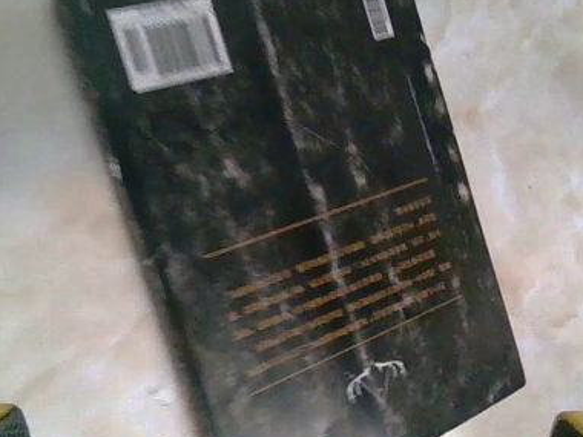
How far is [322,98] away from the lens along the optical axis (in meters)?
0.242

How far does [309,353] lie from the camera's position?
0.757ft

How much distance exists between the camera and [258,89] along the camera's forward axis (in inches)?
9.06

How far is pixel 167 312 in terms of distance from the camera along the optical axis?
211mm

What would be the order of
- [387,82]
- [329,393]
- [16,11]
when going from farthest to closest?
[387,82]
[329,393]
[16,11]

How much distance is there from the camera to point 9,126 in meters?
0.205

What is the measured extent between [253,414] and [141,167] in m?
0.098

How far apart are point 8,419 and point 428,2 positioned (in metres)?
0.267

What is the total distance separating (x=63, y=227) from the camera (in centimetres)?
21.0

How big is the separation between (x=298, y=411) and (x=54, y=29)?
16.6 centimetres

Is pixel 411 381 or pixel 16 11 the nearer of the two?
pixel 16 11

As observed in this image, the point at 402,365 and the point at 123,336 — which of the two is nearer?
the point at 123,336

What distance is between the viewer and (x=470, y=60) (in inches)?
11.87

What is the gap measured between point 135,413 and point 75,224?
0.071 m

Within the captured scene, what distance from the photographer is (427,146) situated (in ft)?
0.858

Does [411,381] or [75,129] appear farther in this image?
[411,381]

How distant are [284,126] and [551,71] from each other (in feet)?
0.582

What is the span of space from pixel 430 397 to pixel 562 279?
11.4cm

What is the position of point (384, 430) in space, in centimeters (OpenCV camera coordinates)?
(3.7, 8.5, 24.2)

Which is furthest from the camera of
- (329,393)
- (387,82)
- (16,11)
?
(387,82)

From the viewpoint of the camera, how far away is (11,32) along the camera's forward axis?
0.681 ft

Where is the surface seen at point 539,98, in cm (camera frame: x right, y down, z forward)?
(13.2, -6.3, 32.1)

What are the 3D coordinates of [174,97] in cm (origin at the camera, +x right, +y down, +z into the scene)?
(-4.2, -4.3, 21.6)
